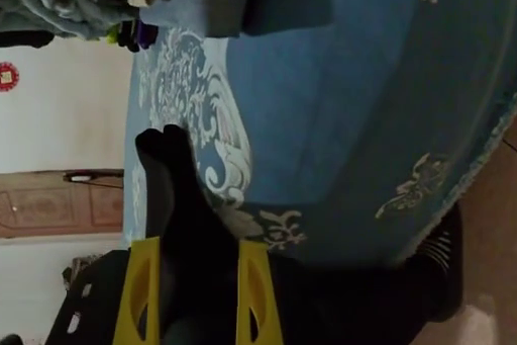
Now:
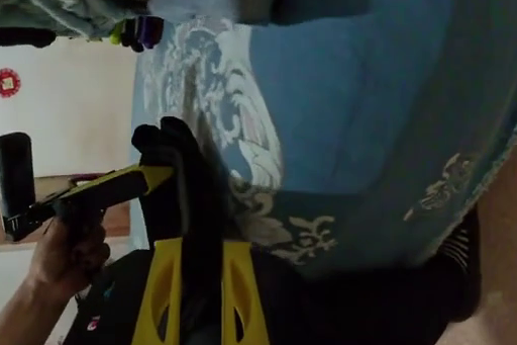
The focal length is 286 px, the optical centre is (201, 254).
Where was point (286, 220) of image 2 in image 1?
[256, 213]
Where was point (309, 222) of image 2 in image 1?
[278, 216]
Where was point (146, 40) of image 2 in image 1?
[142, 41]
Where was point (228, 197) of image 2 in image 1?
[205, 192]
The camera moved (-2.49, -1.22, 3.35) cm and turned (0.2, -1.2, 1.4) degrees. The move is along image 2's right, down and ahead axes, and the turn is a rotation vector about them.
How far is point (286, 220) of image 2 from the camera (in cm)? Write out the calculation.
Match in image 1: (256, 213)
Lens distortion: small
Without the rotation = (256, 213) rotated by (-0.2, 1.2, -1.4) degrees = (261, 212)
Parallax in x = 261 - 286 = -25 px
Pixels from centre = 261 - 201 = 60 px
Depth = (focal length × move right - pixels from centre × move ahead) / parallax = (286 × (-2.49) - 60 × 3.35) / (-25) = (-712.14 - 201) / (-25) = -913.14 / (-25) = 36.5 cm
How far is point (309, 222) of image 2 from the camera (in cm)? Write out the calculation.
Match in image 1: (278, 216)
Lens distortion: too large to triangulate
Depth ≈ 35.4 cm
